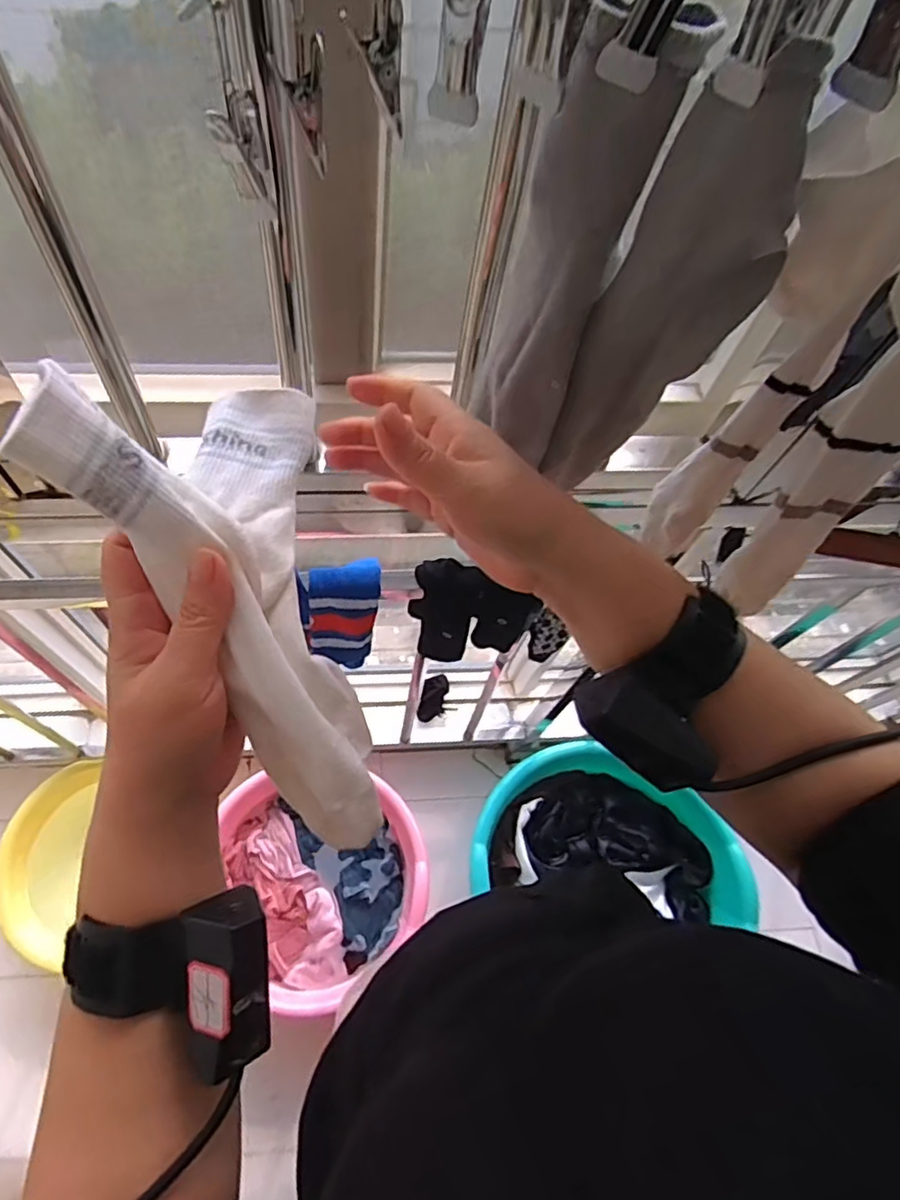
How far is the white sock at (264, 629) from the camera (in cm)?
26.2
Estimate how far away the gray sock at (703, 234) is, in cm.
30.5
